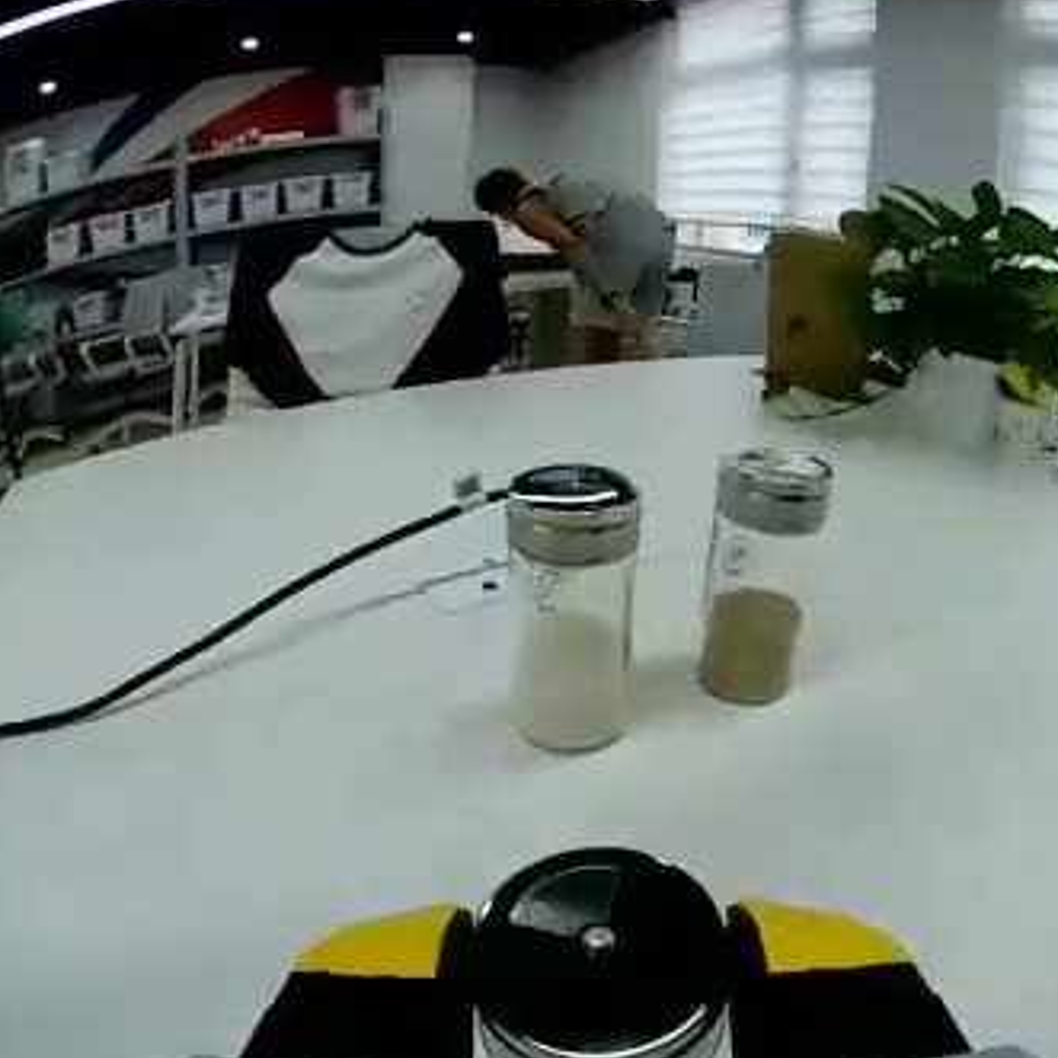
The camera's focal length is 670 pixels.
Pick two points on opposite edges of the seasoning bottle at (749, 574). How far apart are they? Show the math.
True span ≈ 4.4 cm
Endpoints: (708, 569), (799, 582)
Span in pixels = √((799 - 708)² + (582 - 569)²) = 92 px
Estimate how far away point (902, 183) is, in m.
2.194
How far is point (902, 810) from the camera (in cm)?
27.9
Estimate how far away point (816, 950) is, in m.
0.083
